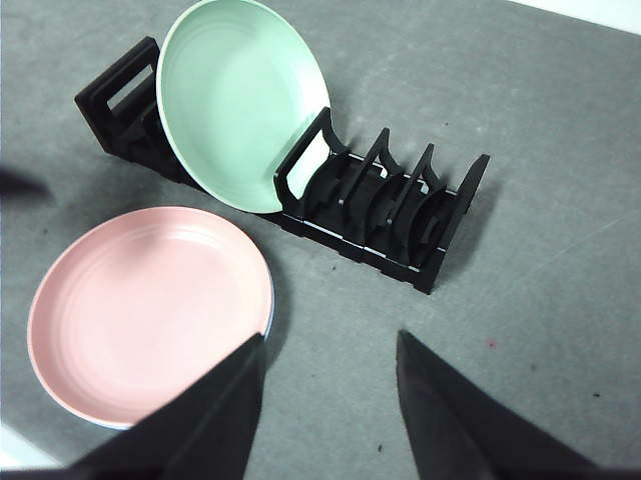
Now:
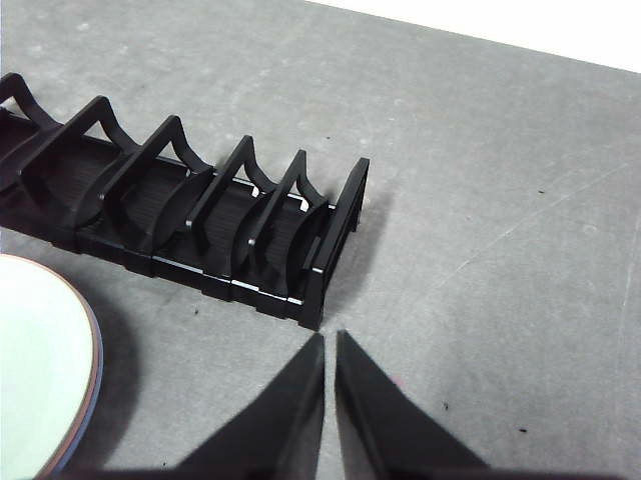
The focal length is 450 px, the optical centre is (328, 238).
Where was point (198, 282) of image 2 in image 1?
[337, 245]
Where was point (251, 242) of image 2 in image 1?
[389, 221]
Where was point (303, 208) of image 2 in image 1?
[424, 190]
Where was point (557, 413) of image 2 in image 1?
[628, 386]
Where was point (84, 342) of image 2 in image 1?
[261, 282]
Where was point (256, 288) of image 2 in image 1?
[384, 255]
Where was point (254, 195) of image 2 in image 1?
[383, 176]
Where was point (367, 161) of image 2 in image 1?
[487, 158]
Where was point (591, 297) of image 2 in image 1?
out of view
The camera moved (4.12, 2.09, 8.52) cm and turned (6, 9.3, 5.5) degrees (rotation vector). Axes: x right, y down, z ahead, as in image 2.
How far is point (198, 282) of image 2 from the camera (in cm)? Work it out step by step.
Same point in image 1: (337, 245)
Lens distortion: small
With the camera's turn undone = (337, 245) rotated by (-6, -9.3, -5.5) degrees = (266, 295)
Shift in x = 266 - 198 = 68 px
Pixels from centre = 266 - 328 = -62 px
Depth = (focal length × move right - pixels from centre × move ahead) / shift = (450 × 4.12 - (-62) × 8.52) / 68 = (1854 - (-528.24)) / 68 = 2382.24 / 68 = 35.0 cm
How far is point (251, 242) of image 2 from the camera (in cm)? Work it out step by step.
Same point in image 1: (389, 221)
Lens distortion: small
With the camera's turn undone = (389, 221) rotated by (-6, -9.3, -5.5) degrees = (316, 266)
Shift in x = 316 - 251 = 65 px
Pixels from centre = 316 - 328 = -12 px
Depth = (focal length × move right - pixels from centre × move ahead) / shift = (450 × 4.12 - (-12) × 8.52) / 65 = (1854 - (-102.24)) / 65 = 1956.24 / 65 = 30.1 cm
